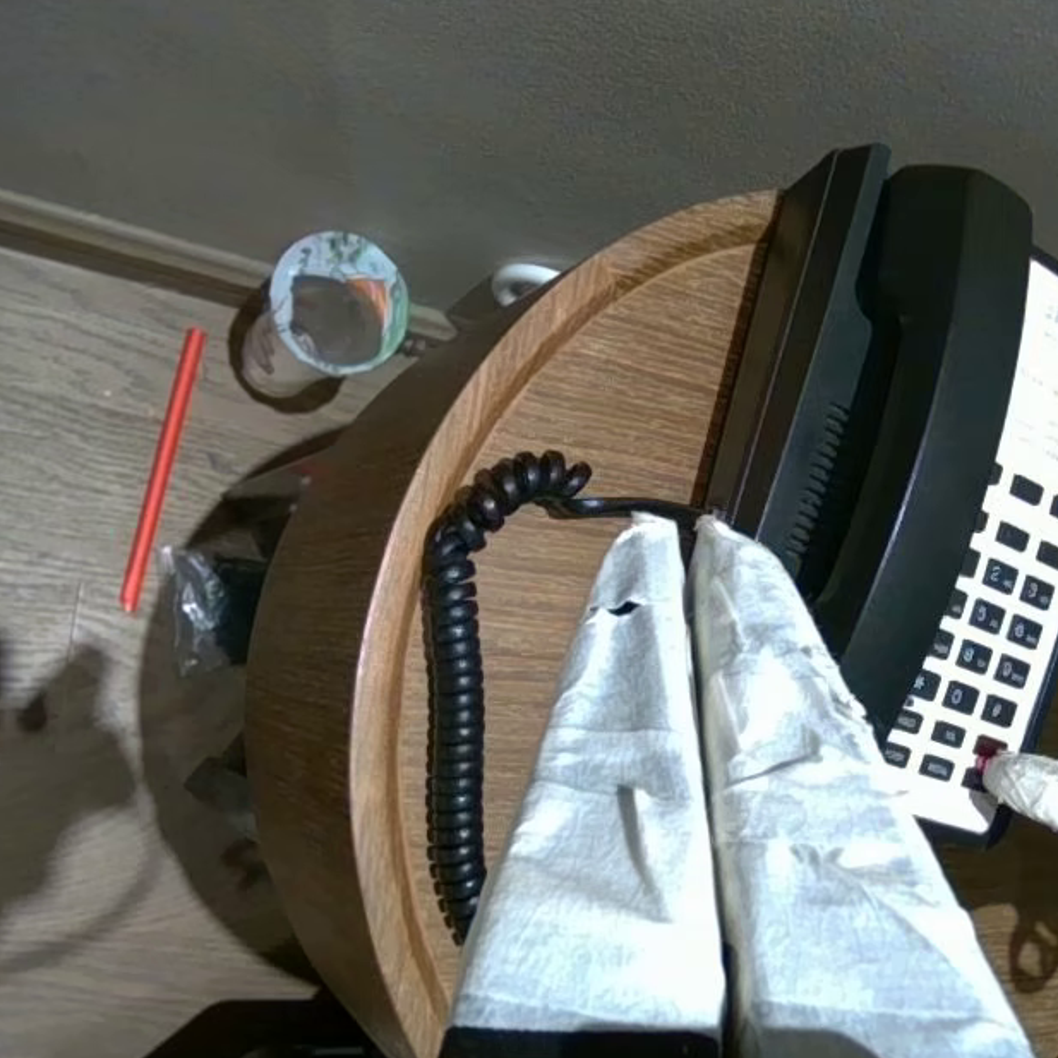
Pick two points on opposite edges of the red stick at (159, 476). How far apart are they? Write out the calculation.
Real size ≈ 23.7 cm
Edges: (125, 610), (198, 328)
Size in the image = √((198 − 125)² + (610 − 328)²) = 291 px
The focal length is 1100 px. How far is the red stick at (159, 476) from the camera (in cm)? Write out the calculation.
Depth = focal length × real size ÷ size in the image = 1100 × 23.7 ÷ 291 = 89.6 cm
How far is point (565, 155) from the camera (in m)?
0.58
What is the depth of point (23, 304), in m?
0.83
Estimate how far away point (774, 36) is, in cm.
46.0
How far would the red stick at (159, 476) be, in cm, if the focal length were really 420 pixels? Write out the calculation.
Depth = focal length × real size ÷ size in the image = 420 × 23.7 ÷ 291 = 34.2 cm
